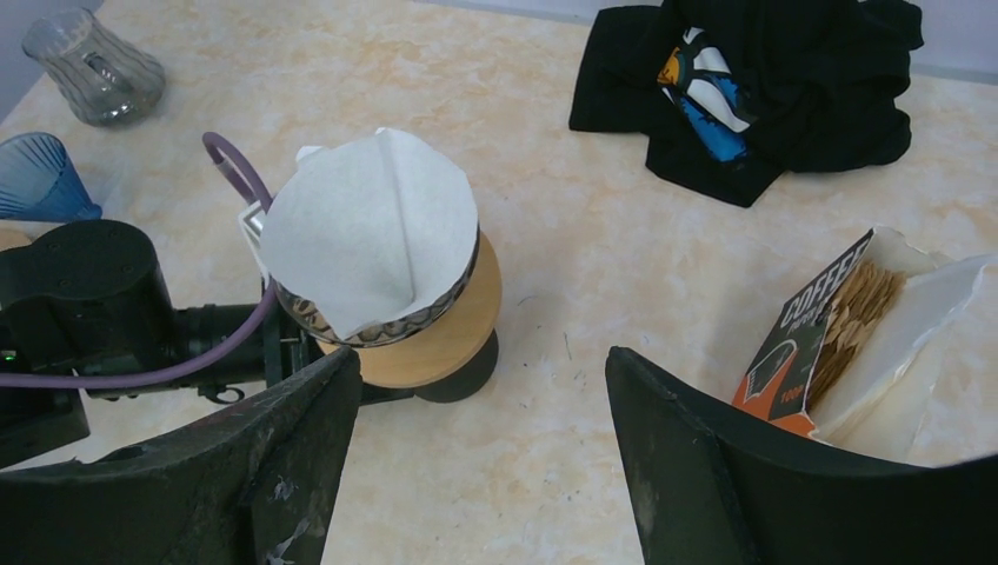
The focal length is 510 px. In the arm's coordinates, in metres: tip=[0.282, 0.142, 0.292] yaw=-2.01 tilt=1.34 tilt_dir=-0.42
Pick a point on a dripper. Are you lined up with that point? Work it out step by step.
Dripper: at (374, 236)
Spot straight below the gripper: (528, 471)
Gap right in the picture ≈ -0.067 m
Gap up in the picture ≈ 0.091 m
Picture right, in the arm's axes = (cos(yaw), sin(yaw)) = (cos(-2.01), sin(-2.01)) = (-0.425, -0.905)
Picture up, in the arm's axes = (-sin(yaw), cos(yaw)) = (0.905, -0.425)
Move = gap right × picture right + gap up × picture up = -0.067 × (-0.425, -0.905) + 0.091 × (0.905, -0.425) = (0.111, 0.022) m
Target = tip + move = (0.282, 0.142) + (0.111, 0.022) = (0.393, 0.164) m
Distance to move = √(0.111² + 0.022²) = 0.113 m
Lined up (within 0.02 m)? 0.113 ≥ 0.02, so no
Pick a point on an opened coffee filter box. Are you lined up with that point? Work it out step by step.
Opened coffee filter box: at (847, 324)
Spot straight below the gripper: (528, 471)
Gap right in the picture ≈ 0.197 m
Gap up in the picture ≈ 0.065 m
Picture right, in the arm's axes = (cos(yaw), sin(yaw)) = (cos(-2.01), sin(-2.01)) = (-0.425, -0.905)
Picture up, in the arm's axes = (-sin(yaw), cos(yaw)) = (0.905, -0.425)
Move = gap right × picture right + gap up × picture up = 0.197 × (-0.425, -0.905) + 0.065 × (0.905, -0.425) = (-0.025, -0.206) m
Target = tip + move = (0.282, 0.142) + (-0.025, -0.206) = (0.257, -0.064) m
Distance to move = √((-0.025)² + (-0.206)²) = 0.208 m
Lined up (within 0.02 m)? 0.208 ≥ 0.02, so no
